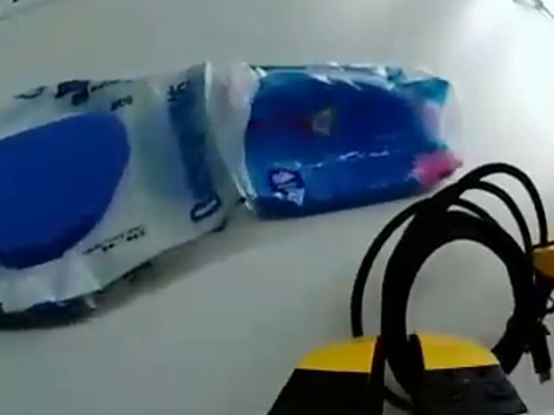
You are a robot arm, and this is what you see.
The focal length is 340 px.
Q1. Depth check: is pixel (216, 172) in front of pixel (340, 48) from the camera's point of view?
A1. yes

Q2. Quick one: depth of pixel (216, 23) (m)?
A2. 0.237 metres

Q3. What's the range from the camera to pixel (114, 154) (m)?
A3. 0.157 metres

Q4. Determine the additional camera distance of pixel (128, 42) over pixel (189, 72). Measure in m.
A4. 0.030 metres

Q5. Where along the depth axis is pixel (226, 88), counting from the camera (m)?
A5. 0.167 metres

Q6. In the actual world, pixel (340, 48) is how far from pixel (216, 23) (m)?
A6. 0.103 metres

